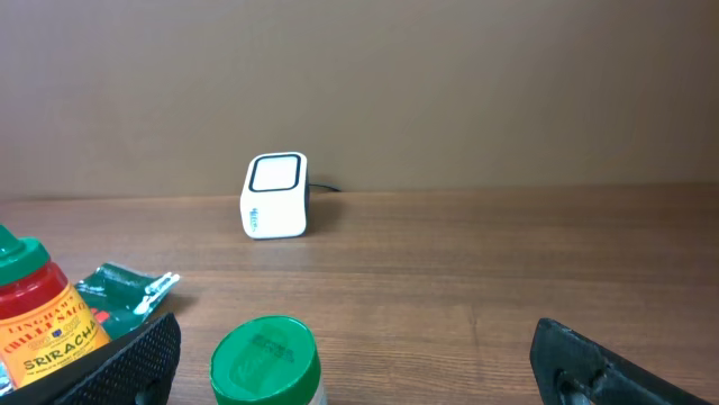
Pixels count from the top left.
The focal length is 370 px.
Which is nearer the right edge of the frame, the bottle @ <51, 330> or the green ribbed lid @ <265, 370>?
the green ribbed lid
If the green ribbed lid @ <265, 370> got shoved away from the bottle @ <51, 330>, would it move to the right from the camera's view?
yes
